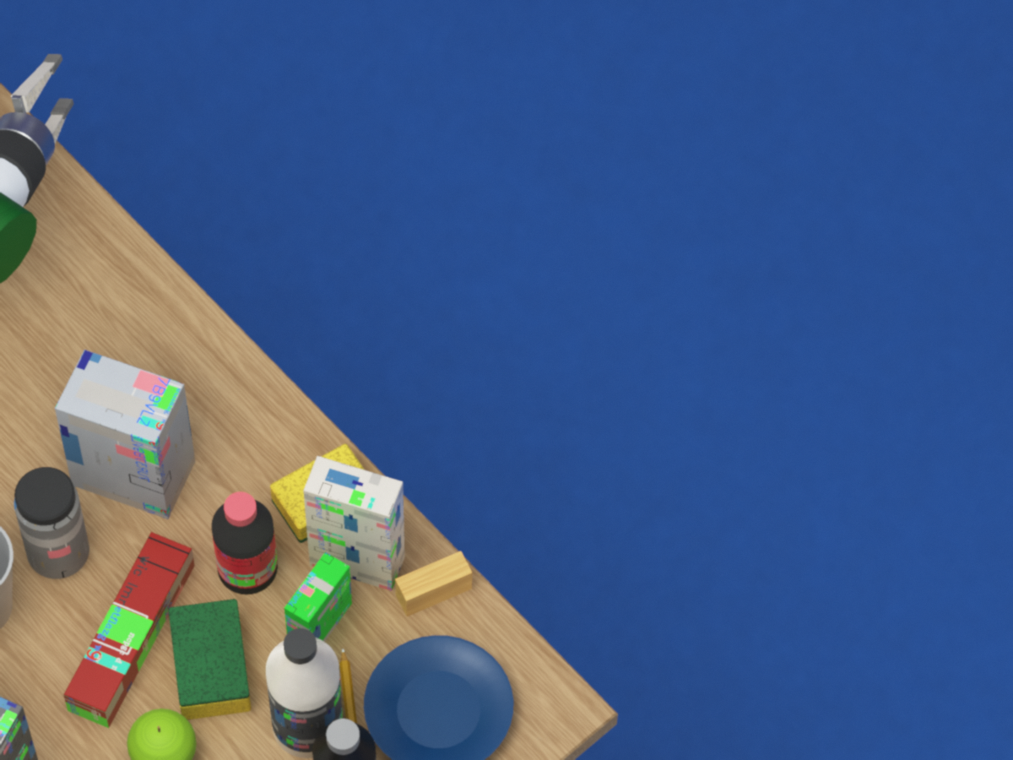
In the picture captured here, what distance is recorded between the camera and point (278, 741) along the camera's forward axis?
319.4cm

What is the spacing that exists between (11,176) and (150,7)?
1327mm

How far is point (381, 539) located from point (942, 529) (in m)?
1.231

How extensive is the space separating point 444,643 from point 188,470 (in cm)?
31.4

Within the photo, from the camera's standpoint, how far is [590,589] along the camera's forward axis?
4.173 meters

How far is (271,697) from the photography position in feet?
10.200

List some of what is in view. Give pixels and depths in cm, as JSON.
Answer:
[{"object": "sponge", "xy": [209, 659], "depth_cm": 320.1}, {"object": "plate", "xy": [438, 701], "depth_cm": 322.4}]

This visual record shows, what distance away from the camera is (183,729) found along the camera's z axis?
3.155 meters

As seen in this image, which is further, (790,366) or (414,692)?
(790,366)

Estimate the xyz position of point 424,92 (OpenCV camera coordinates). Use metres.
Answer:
(-0.110, -0.384, 4.511)

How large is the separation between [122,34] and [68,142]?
7.18 inches

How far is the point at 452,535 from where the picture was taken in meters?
4.205

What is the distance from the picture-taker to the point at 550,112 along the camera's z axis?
14.762 feet

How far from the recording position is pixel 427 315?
4.352 meters

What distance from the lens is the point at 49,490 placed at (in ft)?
10.428

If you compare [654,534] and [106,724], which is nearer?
[106,724]

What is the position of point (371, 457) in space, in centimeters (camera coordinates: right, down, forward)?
(-17.0, 9.7, 425.4)

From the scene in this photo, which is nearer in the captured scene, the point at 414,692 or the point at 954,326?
the point at 414,692
